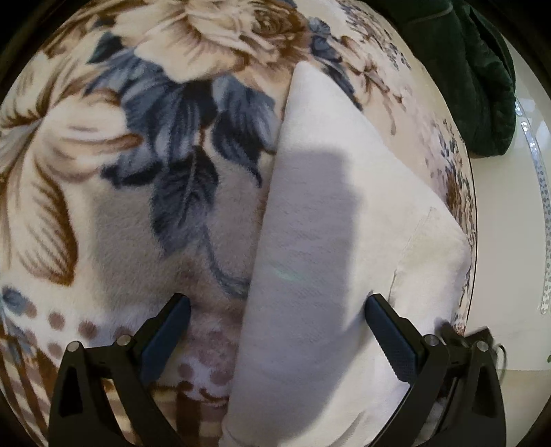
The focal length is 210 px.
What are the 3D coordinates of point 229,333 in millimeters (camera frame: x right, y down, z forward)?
(-22, 47, 89)

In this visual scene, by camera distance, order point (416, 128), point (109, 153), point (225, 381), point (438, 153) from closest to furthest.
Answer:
point (109, 153) → point (225, 381) → point (416, 128) → point (438, 153)

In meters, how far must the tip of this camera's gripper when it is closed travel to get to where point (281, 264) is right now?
0.046

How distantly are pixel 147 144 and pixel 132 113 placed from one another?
0.020 m

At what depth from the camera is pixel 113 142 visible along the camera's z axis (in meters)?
0.063

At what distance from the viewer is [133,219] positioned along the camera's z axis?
0.231 feet

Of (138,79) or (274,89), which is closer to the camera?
(138,79)

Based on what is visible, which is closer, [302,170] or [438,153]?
[302,170]

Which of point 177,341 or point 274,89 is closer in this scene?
point 177,341

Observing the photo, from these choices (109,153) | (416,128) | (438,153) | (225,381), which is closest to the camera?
(109,153)

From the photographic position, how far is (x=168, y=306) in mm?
71

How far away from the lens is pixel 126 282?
0.068m

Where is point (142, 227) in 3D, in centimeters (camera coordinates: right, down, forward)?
(-5.5, -0.3, 7.2)

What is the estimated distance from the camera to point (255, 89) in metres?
0.096

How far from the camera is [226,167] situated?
0.294 ft

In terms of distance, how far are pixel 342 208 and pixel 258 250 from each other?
46 millimetres

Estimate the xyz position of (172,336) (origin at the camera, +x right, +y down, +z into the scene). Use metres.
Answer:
(-0.042, 0.041, 0.069)

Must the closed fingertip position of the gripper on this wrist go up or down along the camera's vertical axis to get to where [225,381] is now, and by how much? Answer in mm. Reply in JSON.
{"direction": "down", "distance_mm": 41}

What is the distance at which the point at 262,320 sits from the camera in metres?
0.087

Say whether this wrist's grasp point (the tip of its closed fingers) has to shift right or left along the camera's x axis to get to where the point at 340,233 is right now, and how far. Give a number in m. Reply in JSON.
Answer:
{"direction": "right", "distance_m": 0.031}

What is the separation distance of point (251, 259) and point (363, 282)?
2.44 inches

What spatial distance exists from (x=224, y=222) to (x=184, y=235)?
18 mm

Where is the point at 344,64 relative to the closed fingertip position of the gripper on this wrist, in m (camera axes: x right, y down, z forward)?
(0.062, -0.190, 0.005)

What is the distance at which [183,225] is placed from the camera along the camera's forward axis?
8.1 centimetres

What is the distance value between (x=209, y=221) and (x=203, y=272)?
0.022 m

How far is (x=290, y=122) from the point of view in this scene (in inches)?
3.83

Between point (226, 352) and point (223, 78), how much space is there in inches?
5.58
